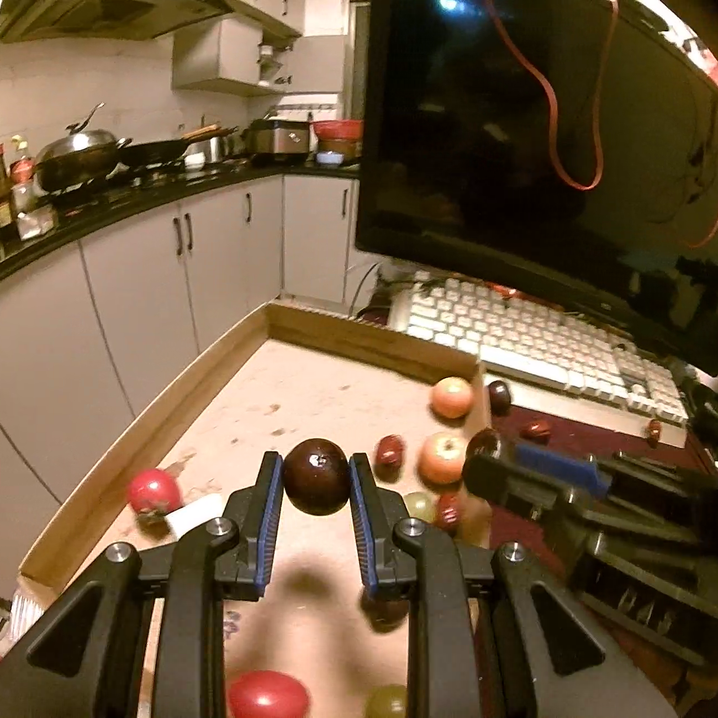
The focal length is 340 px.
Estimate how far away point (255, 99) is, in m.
1.599
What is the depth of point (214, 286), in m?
1.218
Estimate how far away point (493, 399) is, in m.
0.261
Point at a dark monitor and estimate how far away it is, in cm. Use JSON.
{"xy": [512, 138], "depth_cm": 24.8}
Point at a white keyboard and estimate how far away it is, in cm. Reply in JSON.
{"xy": [529, 336], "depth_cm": 31.1}
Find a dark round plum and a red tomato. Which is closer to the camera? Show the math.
Dark round plum: at (316, 483), depth ≈ 10.4 cm
Red tomato: at (153, 491), depth ≈ 15.7 cm
Depths: 10.4 < 15.7
Closer to the camera: dark round plum
